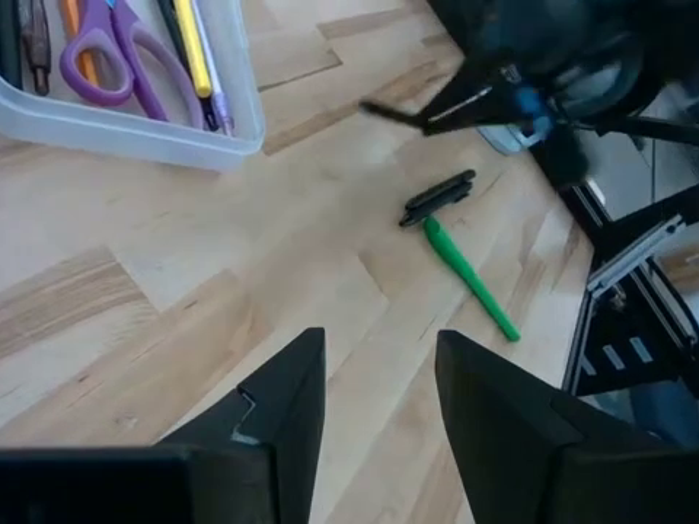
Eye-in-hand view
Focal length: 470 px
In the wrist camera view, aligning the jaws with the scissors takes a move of 134 millimeters to the left and 89 millimeters up.
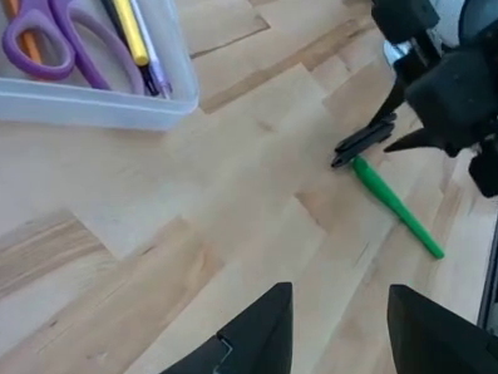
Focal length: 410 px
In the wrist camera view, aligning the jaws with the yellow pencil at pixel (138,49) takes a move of 120 millimeters to the left and 77 millimeters up.
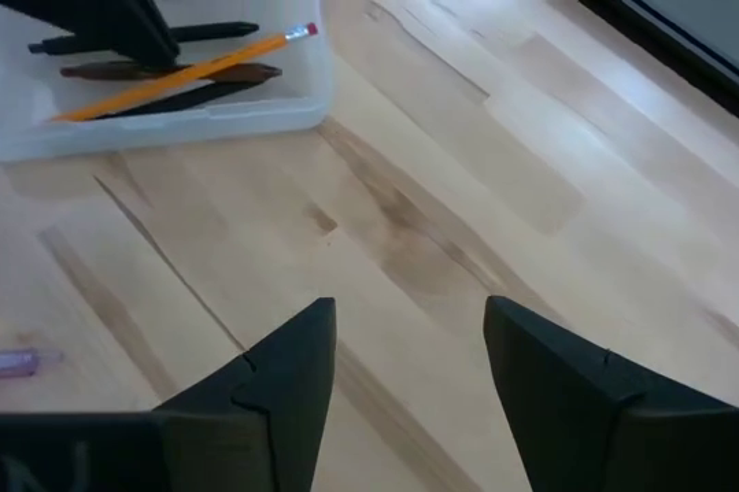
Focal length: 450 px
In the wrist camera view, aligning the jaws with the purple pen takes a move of 206 millimeters to the left and 81 millimeters down.
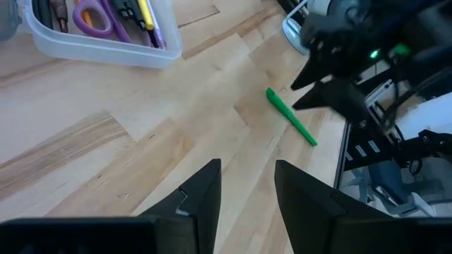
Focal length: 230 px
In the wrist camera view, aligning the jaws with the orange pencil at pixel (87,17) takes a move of 149 millimeters to the left and 83 millimeters up.
